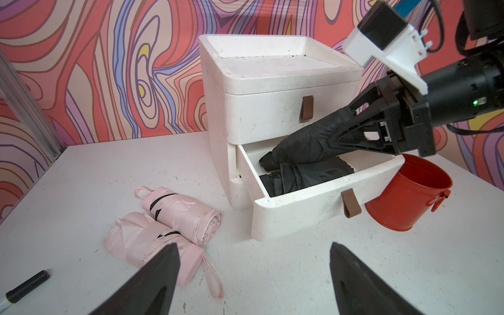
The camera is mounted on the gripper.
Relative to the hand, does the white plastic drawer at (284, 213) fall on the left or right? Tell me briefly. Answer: Pretty sure it's right.
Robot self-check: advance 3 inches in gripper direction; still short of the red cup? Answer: Yes.
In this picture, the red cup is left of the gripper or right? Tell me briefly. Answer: Easy: right.
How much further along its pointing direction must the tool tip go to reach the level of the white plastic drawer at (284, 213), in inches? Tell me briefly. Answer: Estimated 4.0 inches.
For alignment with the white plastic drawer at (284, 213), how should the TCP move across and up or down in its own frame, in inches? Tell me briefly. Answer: Move 1.5 inches right and 2.8 inches down.
